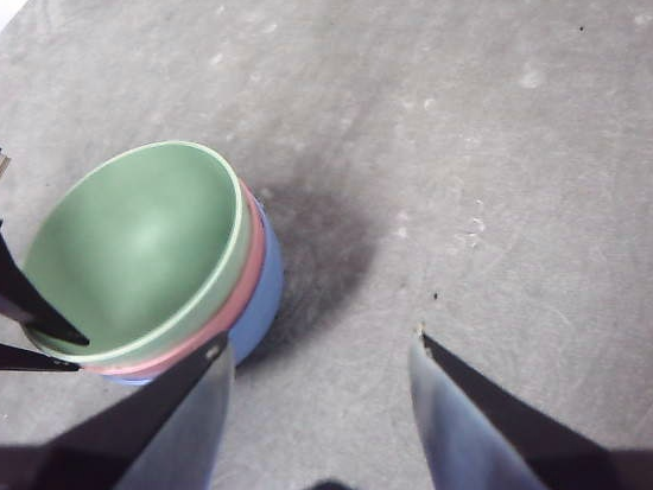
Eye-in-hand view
| nearer item, the surface at (240, 296) vs the surface at (470, 105) | surface at (240, 296) |
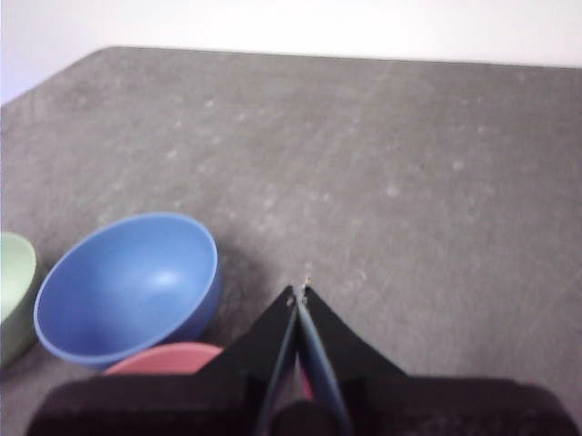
| nearer item, the surface at (348, 264) vs the surface at (122, 392) | surface at (122, 392) |
